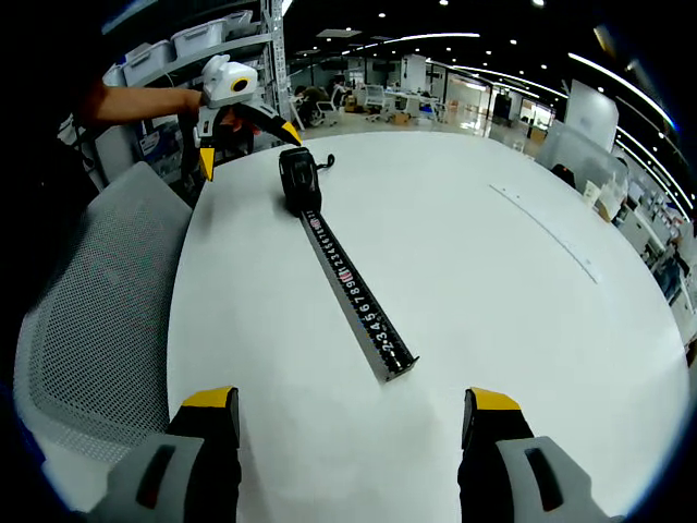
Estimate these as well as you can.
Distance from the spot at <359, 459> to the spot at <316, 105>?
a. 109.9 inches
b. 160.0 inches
b. 160.0 inches
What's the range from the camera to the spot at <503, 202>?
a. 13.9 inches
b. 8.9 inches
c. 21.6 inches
a. 13.9 inches
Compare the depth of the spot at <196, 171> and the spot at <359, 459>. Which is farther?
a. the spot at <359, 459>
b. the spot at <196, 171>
b. the spot at <196, 171>
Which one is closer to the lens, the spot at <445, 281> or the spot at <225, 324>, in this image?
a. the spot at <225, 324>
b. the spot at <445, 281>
a. the spot at <225, 324>
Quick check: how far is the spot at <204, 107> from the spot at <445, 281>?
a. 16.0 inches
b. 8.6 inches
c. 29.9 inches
a. 16.0 inches
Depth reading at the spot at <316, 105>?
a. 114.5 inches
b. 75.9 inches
a. 114.5 inches
